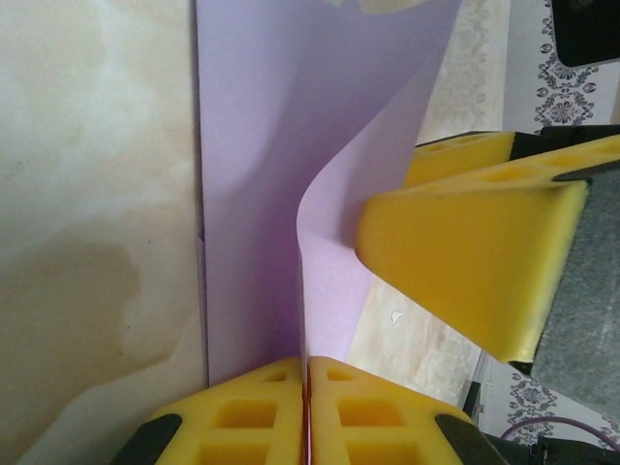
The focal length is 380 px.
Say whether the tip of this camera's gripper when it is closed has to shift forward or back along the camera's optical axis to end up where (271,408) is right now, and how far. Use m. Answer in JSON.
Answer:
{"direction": "back", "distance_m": 0.023}

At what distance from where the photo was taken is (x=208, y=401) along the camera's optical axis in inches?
2.71

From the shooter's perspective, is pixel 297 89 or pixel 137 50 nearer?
pixel 137 50

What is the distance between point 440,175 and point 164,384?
3.76 inches

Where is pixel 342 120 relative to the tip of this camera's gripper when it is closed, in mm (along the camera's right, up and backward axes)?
(9, 64, -5)

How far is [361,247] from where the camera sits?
0.09 metres

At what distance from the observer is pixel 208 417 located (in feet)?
0.21

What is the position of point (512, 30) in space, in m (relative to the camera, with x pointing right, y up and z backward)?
(0.304, 0.298, -0.548)

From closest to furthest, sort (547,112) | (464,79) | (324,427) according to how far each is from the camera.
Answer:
(324,427)
(464,79)
(547,112)

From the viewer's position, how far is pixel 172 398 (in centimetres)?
7.3

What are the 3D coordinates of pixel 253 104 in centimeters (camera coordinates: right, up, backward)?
(-1.1, 2.8, -8.1)

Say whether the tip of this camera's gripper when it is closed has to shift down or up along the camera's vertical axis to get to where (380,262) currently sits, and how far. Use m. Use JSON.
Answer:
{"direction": "up", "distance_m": 0.029}

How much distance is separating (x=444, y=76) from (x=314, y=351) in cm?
19.6

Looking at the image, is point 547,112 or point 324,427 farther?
point 547,112

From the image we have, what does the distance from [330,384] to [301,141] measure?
0.06 meters

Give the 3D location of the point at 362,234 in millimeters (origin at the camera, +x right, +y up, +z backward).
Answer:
(14, 0, -90)

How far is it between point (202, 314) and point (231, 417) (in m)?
0.02

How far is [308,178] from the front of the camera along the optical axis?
0.10m

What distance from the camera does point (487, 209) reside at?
6.7 cm

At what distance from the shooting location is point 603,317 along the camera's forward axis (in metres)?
0.07

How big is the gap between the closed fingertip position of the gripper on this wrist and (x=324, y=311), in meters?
0.02

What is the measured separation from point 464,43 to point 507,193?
0.26 meters

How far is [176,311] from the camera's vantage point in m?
0.07

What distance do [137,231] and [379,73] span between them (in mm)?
74

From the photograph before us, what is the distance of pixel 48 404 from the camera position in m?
0.05

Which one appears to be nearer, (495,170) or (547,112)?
(495,170)

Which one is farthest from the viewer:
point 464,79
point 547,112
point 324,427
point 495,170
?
point 547,112
